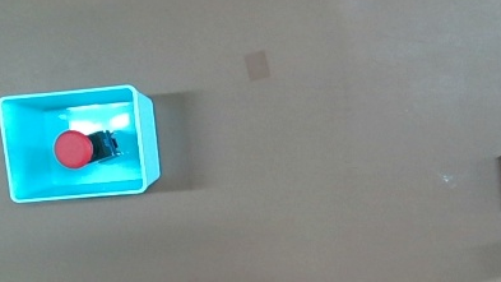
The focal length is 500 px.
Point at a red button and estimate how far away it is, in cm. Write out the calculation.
Position in the image: (74, 147)
Endpoints: (54, 149), (92, 149)
Apparent span = 92 - 54 = 38 px
Actual span: about 3.9 cm
Depth = focal length * actual span / apparent span = 500 * 3.9 / 38 = 51.3 cm
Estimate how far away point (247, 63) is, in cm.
54.9
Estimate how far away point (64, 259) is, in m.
0.583
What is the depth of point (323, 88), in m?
0.547
